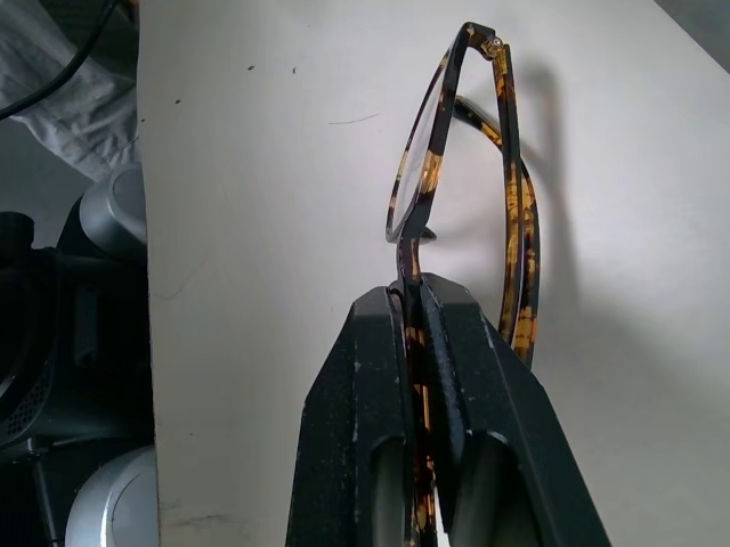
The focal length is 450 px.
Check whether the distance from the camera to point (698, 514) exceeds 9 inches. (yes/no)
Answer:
No.
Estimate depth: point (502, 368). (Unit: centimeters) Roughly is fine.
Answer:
7 centimeters.
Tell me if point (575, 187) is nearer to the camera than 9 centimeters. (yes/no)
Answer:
No.
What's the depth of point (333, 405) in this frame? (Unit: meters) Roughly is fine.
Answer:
0.06 meters.
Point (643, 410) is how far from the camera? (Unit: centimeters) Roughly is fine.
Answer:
10 centimeters.
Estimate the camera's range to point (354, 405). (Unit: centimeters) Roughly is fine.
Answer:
6 centimeters.
